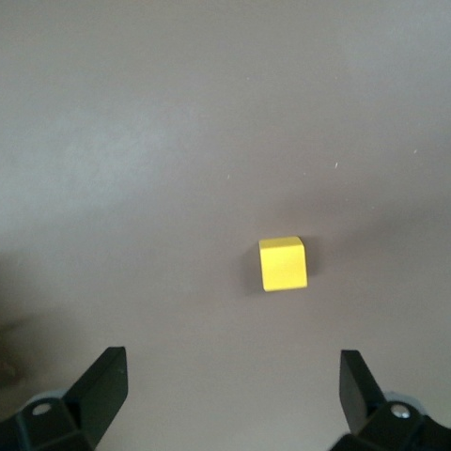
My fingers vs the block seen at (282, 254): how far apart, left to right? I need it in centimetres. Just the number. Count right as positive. +3.7
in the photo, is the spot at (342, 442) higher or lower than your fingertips lower
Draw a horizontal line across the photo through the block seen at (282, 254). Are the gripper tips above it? no
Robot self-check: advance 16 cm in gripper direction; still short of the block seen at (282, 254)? yes
